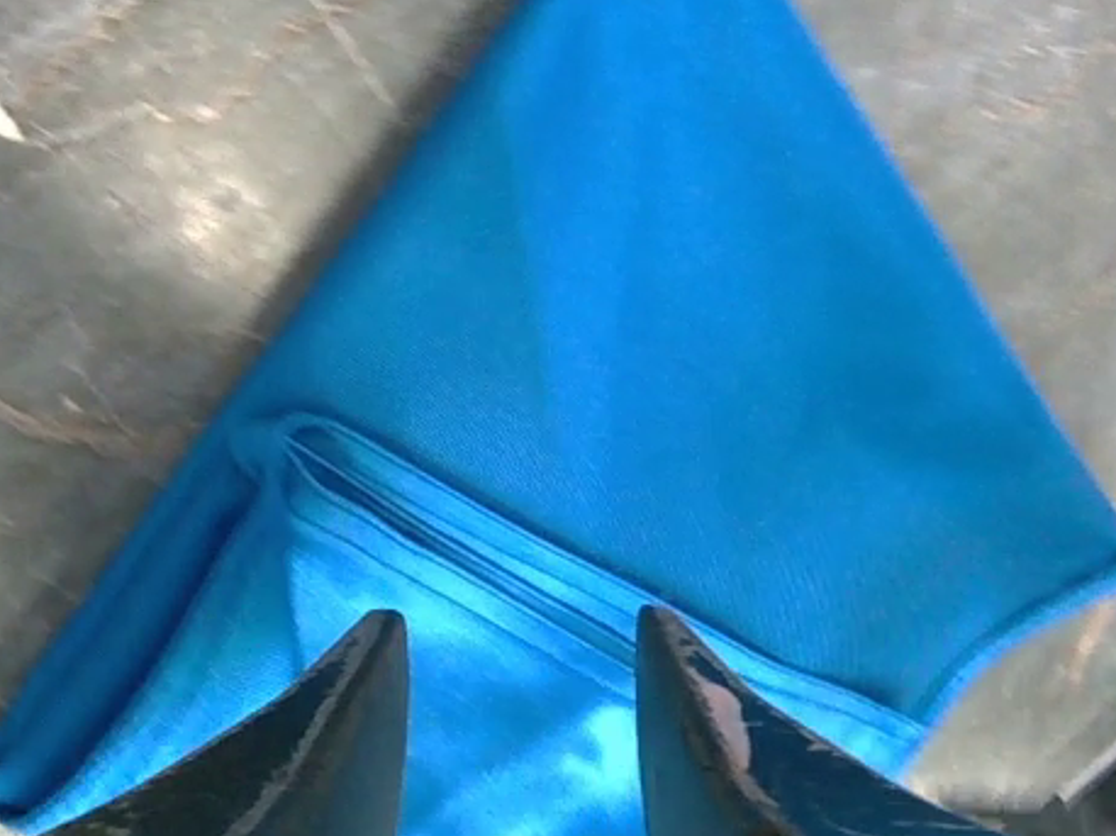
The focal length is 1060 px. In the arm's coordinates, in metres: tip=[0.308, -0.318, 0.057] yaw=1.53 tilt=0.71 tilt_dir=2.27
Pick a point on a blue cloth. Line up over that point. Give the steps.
Blue cloth: pixel (632, 383)
Spot straight below the gripper: (400, 530)
Error right in the image ≈ 0.049 m
Error up in the image ≈ 0.016 m
Image right, in the arm's axes = (cos(yaw), sin(yaw)) = (cos(1.53), sin(1.53)) = (0.041, 0.999)
Image up, in the arm's axes = (-sin(yaw), cos(yaw)) = (-0.999, 0.041)
Move = error right × image right + error up × image up = 0.049 × (0.041, 0.999) + 0.016 × (-0.999, 0.041) = (-0.014, 0.050) m
New position = tip + move = (0.308, -0.318) + (-0.014, 0.050) = (0.294, -0.268) m
Length of the move = √((-0.014)² + 0.050²) = 0.052 m
Lined up already (within 0.02 m)? 0.052 ≥ 0.02, so no
